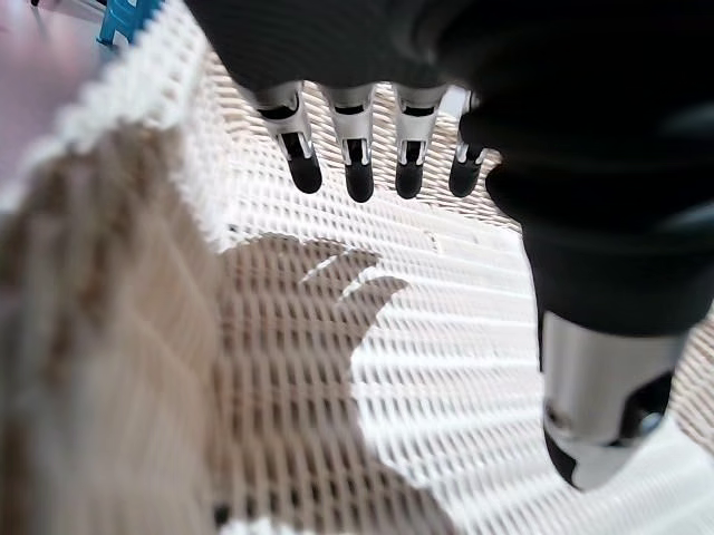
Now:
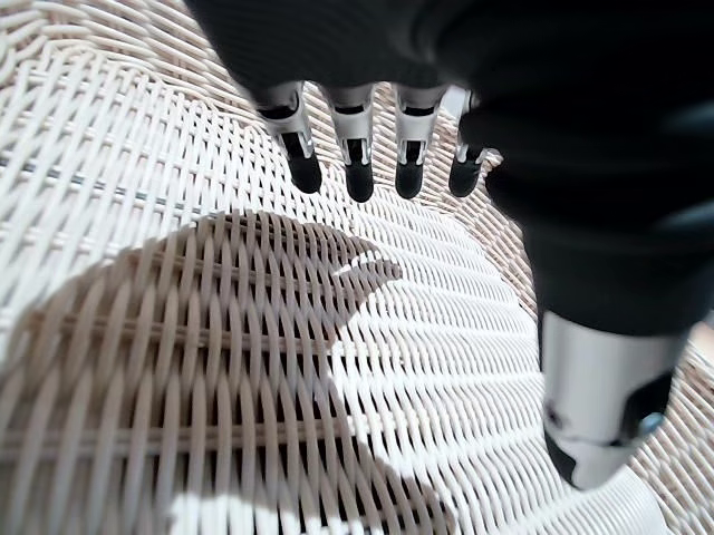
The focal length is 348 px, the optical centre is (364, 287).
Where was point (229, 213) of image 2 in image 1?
[355, 247]
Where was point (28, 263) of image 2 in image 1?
[273, 292]
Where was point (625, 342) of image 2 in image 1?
on the gripper
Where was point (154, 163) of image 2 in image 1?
[306, 216]
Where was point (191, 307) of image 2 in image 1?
[355, 314]
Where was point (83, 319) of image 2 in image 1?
[309, 324]
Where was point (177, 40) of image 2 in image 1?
hidden
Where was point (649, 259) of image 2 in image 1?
on the gripper
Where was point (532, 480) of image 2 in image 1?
hidden
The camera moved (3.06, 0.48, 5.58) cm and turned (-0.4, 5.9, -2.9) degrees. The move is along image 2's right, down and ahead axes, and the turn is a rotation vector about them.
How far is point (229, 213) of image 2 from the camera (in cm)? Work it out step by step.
Same point in image 1: (355, 247)
Lens distortion: small
Corrected for the turn = (355, 247) rotated by (0.4, -5.9, 2.9) degrees = (321, 243)
Disparity in x = 321 - 229 = 92 px
Pixels from centre = 321 - 364 = -43 px
Depth = (focal length * move right - pixels from centre * move ahead) / disparity = (348 * 3.06 - (-43) * 5.58) / 92 = (1064.88 - (-239.94)) / 92 = 1304.82 / 92 = 14.2 cm
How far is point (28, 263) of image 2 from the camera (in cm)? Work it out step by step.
Same point in image 1: (273, 292)
Lens distortion: small
Corrected for the turn = (273, 292) rotated by (0.4, -5.9, 2.9) degrees = (233, 284)
Disparity in x = 233 - 28 = 205 px
Pixels from centre = 233 - 364 = -131 px
Depth = (focal length * move right - pixels from centre * move ahead) / disparity = (348 * 3.06 - (-131) * 5.58) / 205 = (1064.88 - (-730.98)) / 205 = 1795.86 / 205 = 8.8 cm
